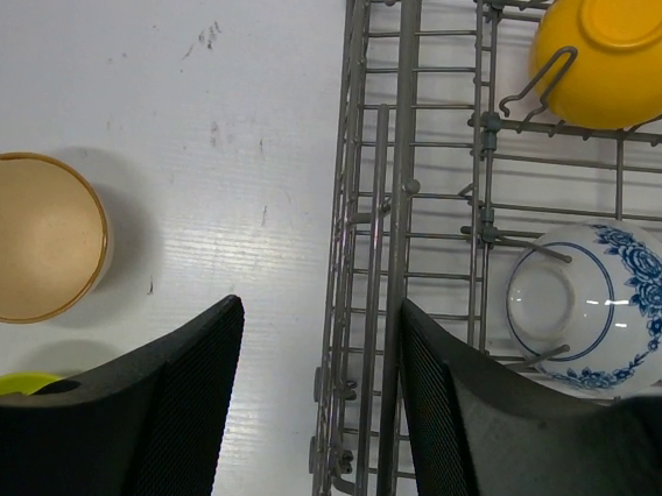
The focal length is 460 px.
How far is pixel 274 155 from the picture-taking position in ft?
1.227

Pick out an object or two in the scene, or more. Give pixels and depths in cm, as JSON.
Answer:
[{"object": "tan bowl", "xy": [28, 236], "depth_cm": 34.8}]

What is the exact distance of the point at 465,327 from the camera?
351 mm

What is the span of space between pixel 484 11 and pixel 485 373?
367 mm

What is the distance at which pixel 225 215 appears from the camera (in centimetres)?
36.8

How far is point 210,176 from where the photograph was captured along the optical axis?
1.216ft

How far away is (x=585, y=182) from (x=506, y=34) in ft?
0.449

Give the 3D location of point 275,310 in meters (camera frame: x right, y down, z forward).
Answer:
(-0.044, 0.049, 0.362)

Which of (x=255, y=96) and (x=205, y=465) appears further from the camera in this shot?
(x=255, y=96)

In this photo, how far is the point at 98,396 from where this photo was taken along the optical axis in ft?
0.225

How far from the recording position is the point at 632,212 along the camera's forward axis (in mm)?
365

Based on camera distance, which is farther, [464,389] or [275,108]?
[275,108]

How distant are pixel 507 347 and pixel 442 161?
0.156m

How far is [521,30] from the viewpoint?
0.374 m

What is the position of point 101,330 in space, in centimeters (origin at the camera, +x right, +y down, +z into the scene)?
(-17.9, 6.4, 35.5)

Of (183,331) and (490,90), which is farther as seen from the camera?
(490,90)

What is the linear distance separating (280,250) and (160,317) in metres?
0.107

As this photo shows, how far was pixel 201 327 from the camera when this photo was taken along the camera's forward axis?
11.2 centimetres
